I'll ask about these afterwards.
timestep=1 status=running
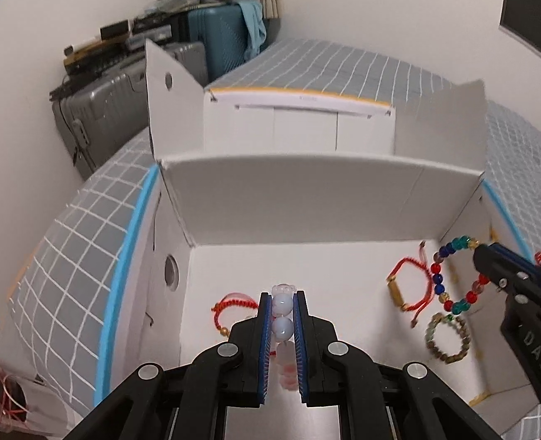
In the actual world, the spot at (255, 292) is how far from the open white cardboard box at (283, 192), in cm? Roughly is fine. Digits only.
10

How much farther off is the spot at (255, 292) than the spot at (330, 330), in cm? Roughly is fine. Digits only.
16

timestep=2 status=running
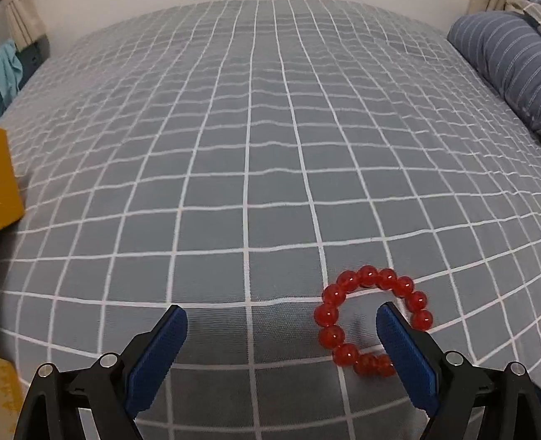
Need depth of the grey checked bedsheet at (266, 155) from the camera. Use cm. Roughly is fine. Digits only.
22

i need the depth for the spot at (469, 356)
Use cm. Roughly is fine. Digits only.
11

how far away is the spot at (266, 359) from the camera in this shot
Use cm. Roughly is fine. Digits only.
12

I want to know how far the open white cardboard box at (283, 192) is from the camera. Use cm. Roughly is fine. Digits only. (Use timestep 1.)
23

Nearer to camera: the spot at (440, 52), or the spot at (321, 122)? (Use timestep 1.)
spot at (321, 122)

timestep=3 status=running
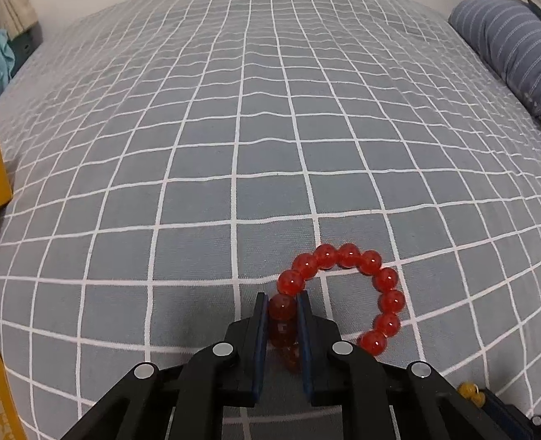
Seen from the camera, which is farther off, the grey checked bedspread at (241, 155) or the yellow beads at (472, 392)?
grey checked bedspread

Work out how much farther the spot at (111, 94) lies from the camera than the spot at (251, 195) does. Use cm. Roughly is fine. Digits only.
10

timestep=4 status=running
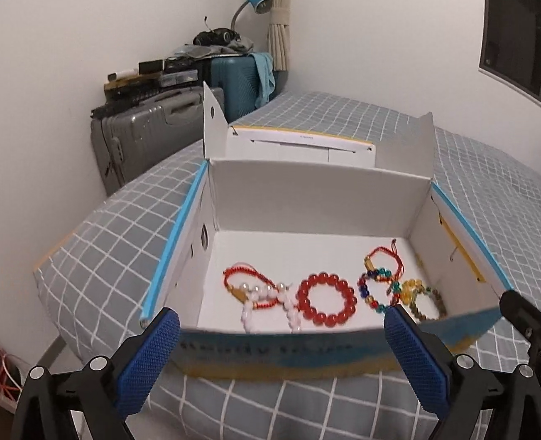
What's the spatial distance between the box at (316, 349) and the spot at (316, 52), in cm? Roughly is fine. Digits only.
134

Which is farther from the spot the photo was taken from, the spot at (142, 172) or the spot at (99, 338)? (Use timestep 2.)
spot at (142, 172)

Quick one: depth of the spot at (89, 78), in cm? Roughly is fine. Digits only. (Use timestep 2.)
41

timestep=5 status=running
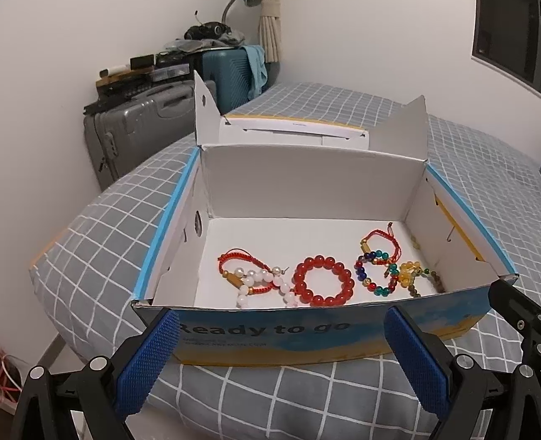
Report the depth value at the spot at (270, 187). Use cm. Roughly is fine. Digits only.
36

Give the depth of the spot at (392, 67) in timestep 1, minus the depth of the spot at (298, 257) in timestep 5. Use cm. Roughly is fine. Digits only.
46

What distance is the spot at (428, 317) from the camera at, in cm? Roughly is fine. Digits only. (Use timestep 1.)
22

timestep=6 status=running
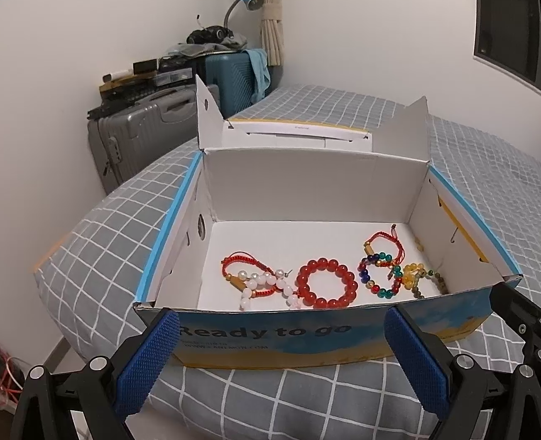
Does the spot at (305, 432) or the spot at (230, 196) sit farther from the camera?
spot at (230, 196)

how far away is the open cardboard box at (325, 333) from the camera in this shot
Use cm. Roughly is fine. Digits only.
16

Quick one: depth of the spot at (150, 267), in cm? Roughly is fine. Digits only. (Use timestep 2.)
16

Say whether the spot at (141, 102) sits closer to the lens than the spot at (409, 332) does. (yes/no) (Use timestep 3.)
no

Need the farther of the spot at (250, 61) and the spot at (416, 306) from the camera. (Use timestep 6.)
spot at (250, 61)

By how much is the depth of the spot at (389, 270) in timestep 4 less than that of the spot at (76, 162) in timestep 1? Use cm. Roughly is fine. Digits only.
23

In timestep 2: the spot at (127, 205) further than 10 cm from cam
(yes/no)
yes

